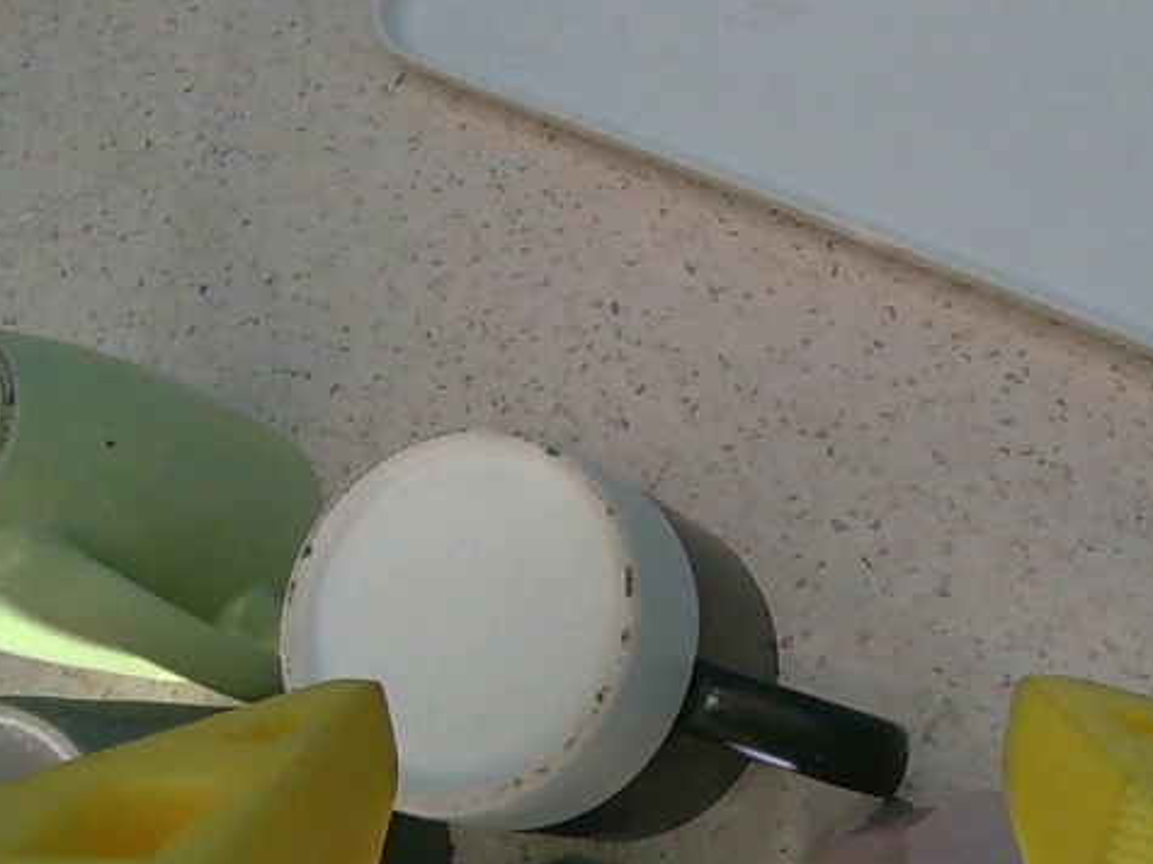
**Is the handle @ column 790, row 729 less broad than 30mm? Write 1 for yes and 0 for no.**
1

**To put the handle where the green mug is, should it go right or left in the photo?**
left

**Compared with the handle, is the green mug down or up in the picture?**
up

